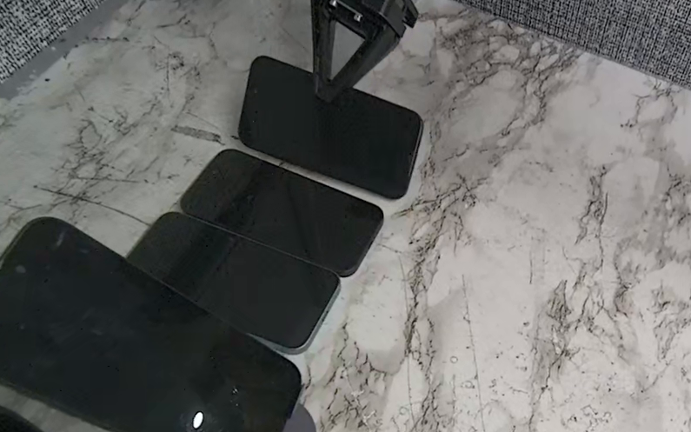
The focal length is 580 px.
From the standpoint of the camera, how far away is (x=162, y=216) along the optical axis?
523 mm

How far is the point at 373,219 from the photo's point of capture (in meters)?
0.51

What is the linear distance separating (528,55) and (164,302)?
47.2 centimetres

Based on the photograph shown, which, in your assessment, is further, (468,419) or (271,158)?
(271,158)

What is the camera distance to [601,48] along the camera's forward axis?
716 millimetres

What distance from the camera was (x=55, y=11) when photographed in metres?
0.71

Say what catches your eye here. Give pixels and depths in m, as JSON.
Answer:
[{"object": "phone", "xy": [332, 132], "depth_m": 0.568}]

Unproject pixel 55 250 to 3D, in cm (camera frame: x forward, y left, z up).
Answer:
(31.8, 12.2, -1.9)

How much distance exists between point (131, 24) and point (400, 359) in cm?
42.7

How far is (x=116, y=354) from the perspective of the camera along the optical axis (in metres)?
0.32

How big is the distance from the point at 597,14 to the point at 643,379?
17.97 inches

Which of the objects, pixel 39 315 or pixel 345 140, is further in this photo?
pixel 345 140

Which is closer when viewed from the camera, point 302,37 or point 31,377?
point 31,377

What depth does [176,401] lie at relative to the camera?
1.063ft

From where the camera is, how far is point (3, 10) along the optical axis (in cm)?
66.8

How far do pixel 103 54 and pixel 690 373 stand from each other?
0.59 metres

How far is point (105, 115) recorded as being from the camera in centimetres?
61.3

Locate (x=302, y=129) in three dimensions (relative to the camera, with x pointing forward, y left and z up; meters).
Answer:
(0.572, 0.028, 0.067)
